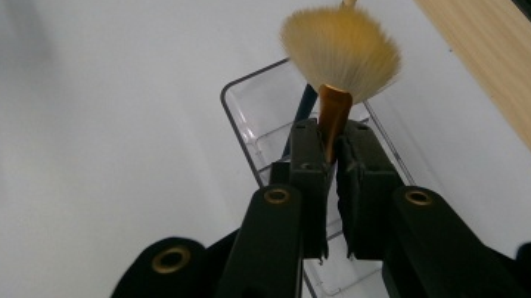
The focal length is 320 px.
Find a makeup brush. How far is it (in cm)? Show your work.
Pixel: (338, 46)
Edge pixels: (313, 87), (398, 54)
Size in the image = √((398 − 313)² + (87 − 54)²) = 91 px
Real size ≈ 2.9 cm
Distance from the camera = focal length × real size ÷ size in the image = 320 × 2.9 ÷ 91 = 10.2 cm
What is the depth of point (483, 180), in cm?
24.2
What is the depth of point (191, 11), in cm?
28.4
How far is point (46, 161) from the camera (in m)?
0.245
